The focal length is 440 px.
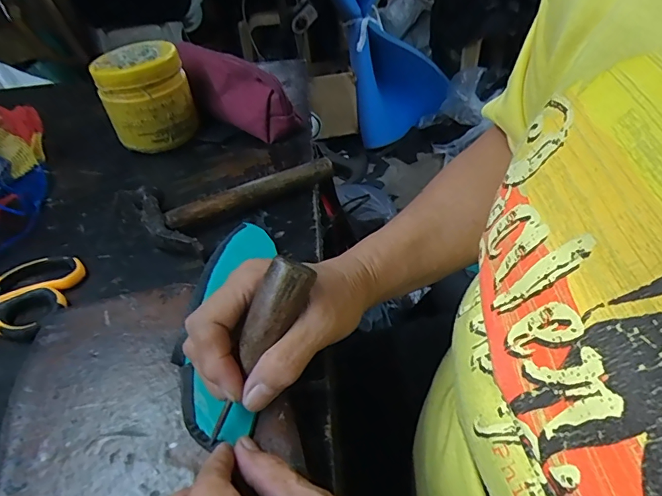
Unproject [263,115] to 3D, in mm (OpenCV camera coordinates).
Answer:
(-76, -150, 502)

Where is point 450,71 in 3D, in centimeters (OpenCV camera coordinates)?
(45.8, -67.7, 170.1)

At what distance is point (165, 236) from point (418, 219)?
218mm

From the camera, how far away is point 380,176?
1.667 m

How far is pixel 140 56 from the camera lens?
469 millimetres

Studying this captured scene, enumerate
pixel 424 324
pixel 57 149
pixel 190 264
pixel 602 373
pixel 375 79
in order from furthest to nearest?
pixel 375 79 → pixel 57 149 → pixel 424 324 → pixel 190 264 → pixel 602 373

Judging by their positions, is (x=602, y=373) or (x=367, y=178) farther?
(x=367, y=178)

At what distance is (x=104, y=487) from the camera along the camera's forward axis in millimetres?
244

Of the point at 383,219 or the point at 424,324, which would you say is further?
the point at 383,219

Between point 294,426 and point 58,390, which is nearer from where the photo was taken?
point 294,426

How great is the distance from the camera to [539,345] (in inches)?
7.13

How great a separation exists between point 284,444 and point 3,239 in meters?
0.373

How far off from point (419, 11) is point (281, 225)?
5.438 feet

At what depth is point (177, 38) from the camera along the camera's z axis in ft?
5.148

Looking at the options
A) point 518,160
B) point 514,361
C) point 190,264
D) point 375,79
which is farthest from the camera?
point 375,79

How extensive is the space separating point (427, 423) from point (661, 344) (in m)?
0.204

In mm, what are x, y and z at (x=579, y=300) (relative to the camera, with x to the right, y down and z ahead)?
(92, 19, 164)

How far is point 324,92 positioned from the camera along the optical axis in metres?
1.586

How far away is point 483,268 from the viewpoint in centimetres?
23.6

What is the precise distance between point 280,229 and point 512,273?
0.799 feet

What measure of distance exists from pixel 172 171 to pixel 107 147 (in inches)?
4.99

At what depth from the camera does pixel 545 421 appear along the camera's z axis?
169mm

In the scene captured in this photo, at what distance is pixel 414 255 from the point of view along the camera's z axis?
31.0cm
